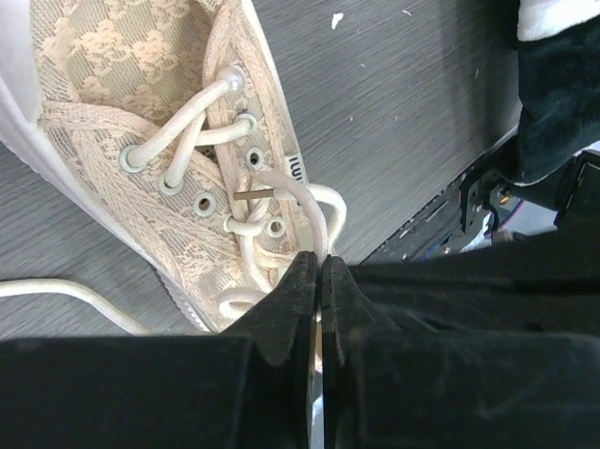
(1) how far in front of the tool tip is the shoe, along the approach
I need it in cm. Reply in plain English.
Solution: The approach depth from the fingertips to the shoe is about 3.9 centimetres.
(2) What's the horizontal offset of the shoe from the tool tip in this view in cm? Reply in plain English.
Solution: The arm's lateral step to align the jaws with the shoe is 6.6 centimetres to the left.
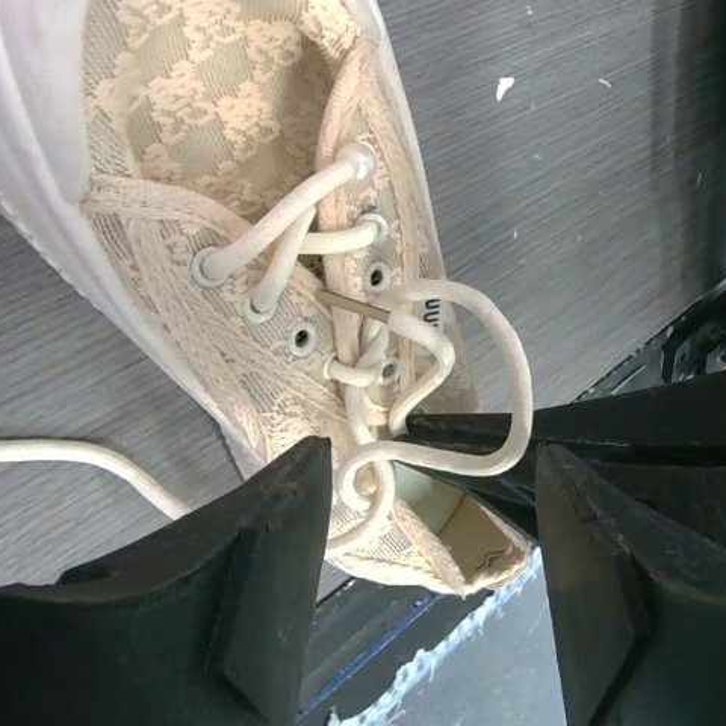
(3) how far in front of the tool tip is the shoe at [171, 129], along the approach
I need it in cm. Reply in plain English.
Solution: The approach depth from the fingertips to the shoe is about 4.5 centimetres.
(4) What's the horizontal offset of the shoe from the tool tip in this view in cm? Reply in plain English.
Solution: The arm's lateral step to align the jaws with the shoe is 5.5 centimetres to the left.
